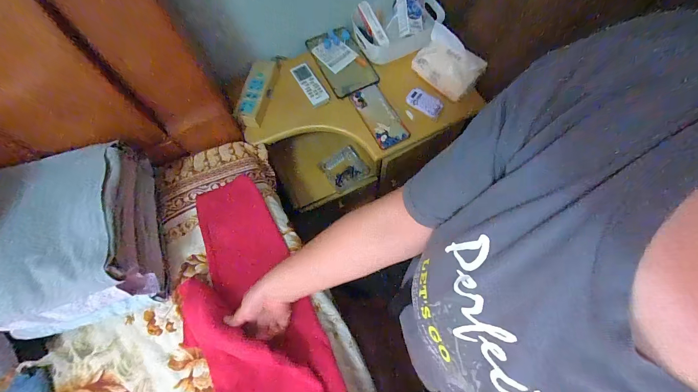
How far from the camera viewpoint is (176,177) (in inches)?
24.33

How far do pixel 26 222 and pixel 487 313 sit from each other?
61.8cm

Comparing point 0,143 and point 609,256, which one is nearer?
point 609,256

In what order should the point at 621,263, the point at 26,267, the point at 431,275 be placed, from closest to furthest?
the point at 621,263
the point at 431,275
the point at 26,267

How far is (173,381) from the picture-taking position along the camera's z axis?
0.503 metres

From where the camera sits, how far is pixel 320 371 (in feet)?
1.666

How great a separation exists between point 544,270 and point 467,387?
128 millimetres

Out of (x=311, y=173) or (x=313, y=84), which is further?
(x=311, y=173)

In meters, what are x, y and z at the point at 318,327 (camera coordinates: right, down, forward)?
(-0.054, 0.232, 0.537)

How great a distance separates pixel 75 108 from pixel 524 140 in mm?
643

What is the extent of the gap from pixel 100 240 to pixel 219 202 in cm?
19.7

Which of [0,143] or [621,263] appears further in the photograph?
[0,143]

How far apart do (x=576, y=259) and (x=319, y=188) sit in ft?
2.194

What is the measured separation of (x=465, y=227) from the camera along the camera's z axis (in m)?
0.260

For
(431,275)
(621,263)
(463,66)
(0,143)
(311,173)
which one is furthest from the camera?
(311,173)

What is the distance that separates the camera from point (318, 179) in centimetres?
82.7

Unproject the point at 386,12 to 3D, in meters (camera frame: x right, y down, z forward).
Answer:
(0.101, -0.493, 0.818)

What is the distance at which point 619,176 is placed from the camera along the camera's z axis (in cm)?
17.6

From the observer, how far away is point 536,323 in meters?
0.213

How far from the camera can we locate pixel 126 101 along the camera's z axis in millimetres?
518

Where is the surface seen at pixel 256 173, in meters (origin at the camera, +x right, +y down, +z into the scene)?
(-0.199, -0.049, 0.658)

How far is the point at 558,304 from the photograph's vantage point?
202mm

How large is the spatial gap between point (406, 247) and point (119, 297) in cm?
42.6
